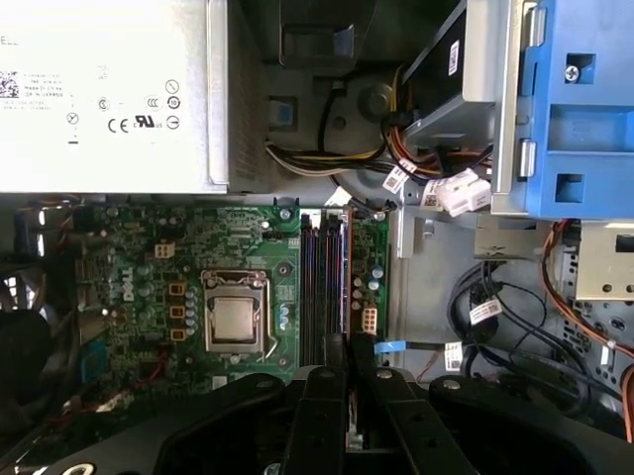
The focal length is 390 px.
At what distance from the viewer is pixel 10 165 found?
6.07 inches

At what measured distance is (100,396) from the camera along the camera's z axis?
31.7 centimetres

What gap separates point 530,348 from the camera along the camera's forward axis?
332 millimetres

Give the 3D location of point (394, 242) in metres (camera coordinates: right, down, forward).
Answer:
(0.062, 0.001, 0.314)

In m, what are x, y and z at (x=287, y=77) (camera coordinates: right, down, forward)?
(-0.023, -0.125, 0.296)

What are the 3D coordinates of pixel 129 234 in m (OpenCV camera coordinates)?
(-0.146, -0.006, 0.301)

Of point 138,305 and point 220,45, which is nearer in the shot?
point 220,45

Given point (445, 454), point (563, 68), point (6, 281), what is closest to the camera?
point (445, 454)

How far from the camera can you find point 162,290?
30.7 centimetres

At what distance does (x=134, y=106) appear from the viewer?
15.2 cm

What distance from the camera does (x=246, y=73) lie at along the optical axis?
0.647 ft

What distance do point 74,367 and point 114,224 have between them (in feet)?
0.349

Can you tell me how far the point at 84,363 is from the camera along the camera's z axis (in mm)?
289

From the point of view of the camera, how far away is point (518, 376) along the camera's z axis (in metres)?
0.311

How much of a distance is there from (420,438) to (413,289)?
0.826 feet

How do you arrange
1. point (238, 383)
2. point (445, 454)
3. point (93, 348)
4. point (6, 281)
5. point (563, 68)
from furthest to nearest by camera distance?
point (93, 348) → point (6, 281) → point (563, 68) → point (238, 383) → point (445, 454)

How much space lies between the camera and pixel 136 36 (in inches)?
5.87

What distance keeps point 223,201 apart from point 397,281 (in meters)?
0.153

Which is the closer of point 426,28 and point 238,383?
point 238,383

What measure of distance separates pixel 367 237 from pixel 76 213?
0.699ft

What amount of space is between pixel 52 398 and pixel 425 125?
274 mm

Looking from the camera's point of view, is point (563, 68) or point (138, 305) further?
point (138, 305)

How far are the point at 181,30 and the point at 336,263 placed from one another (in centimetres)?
19.2
